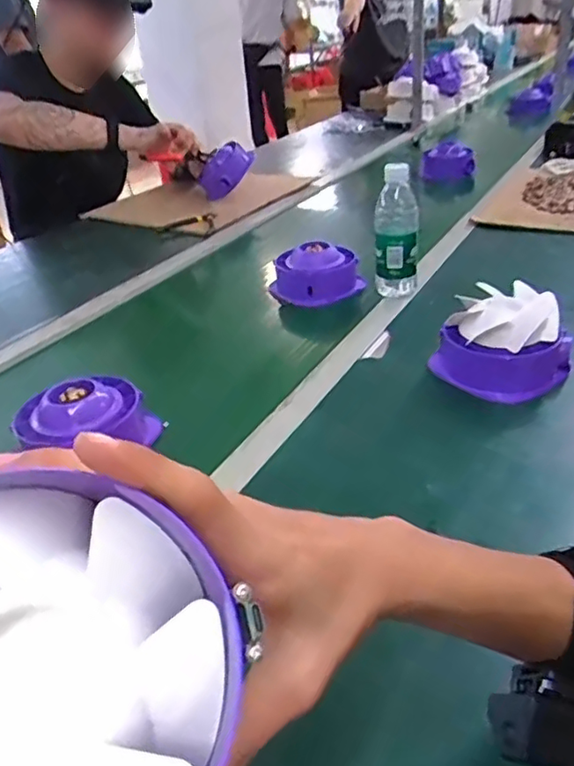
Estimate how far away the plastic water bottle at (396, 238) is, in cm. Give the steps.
Edges: (396, 163), (396, 298)
Real size: about 19.7 cm
Size in pixels = 298 - 163 = 135 px
Focal length: about 610 px
Depth = focal length * real size / size in pixels = 610 * 19.7 / 135 = 89.0 cm
